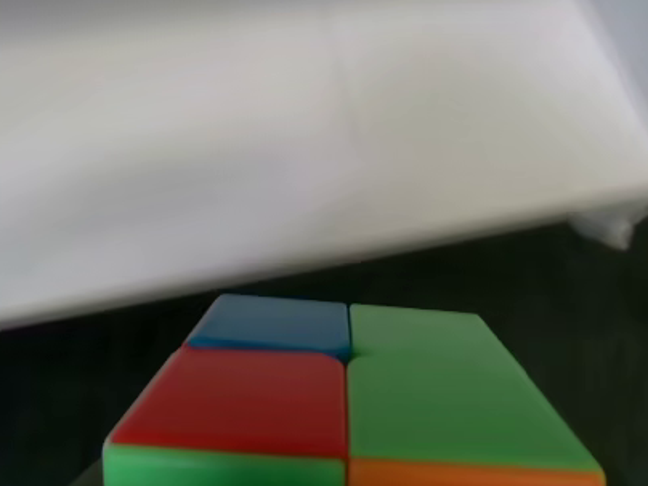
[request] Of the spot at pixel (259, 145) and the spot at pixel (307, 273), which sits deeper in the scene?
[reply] The spot at pixel (307, 273).
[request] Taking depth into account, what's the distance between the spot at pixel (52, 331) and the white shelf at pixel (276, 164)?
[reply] 166 mm.
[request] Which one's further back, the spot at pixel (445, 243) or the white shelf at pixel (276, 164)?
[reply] The spot at pixel (445, 243).
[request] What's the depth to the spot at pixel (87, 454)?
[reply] 277 mm.
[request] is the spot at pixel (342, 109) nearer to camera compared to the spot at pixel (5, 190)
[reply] No.
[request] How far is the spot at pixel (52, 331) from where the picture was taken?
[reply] 299 mm.
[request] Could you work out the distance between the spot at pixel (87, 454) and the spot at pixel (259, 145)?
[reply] 190 mm.
